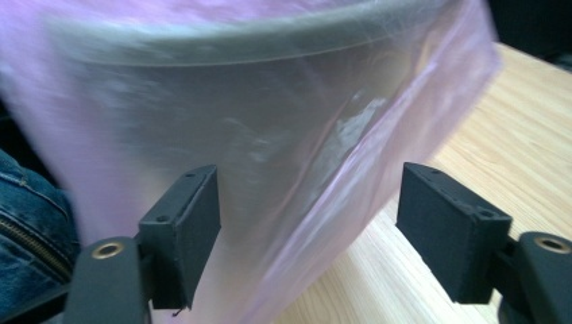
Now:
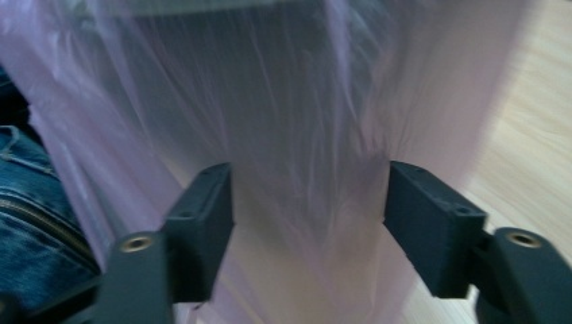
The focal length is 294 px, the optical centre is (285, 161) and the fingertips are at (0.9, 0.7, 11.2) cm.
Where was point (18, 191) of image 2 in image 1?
out of view
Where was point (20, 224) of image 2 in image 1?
out of view
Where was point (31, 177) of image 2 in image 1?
[6, 190]
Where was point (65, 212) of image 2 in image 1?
[38, 224]
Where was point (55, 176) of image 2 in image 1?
[31, 188]
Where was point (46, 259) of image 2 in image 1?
[16, 272]
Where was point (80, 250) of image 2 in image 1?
[51, 263]
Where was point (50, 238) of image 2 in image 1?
[22, 250]
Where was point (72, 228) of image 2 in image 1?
[44, 241]
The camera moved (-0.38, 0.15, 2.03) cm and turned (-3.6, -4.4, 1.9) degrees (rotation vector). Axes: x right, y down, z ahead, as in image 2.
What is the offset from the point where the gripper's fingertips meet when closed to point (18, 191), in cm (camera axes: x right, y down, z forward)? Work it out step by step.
In image 1: out of view, so can't triangulate
Depth ≈ 19.8 cm
Right of the camera ≈ -18.2 cm
Down from the camera ≈ 2.0 cm
From the fingertips = (right, down, depth) - fingertips = (-18.2, 2.0, 19.8) - (0.9, 0.7, 11.2) = (-19.1, 1.3, 8.6) cm
Between the fingers? no
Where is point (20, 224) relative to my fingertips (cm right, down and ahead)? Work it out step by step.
In image 1: out of view, so can't triangulate
Depth ≈ 18.6 cm
Right of the camera = (x - centre x) · depth / focal length = (20 - 285) · 18.6 / 294 = -16.8 cm
Down from the camera = (y - centre y) · depth / focal length = (224 - 161) · 18.6 / 294 = 4.0 cm
From the fingertips = (right, down, depth) - fingertips = (-16.8, 4.0, 18.6) - (0.9, 0.7, 11.2) = (-17.7, 3.3, 7.4) cm
Between the fingers? no
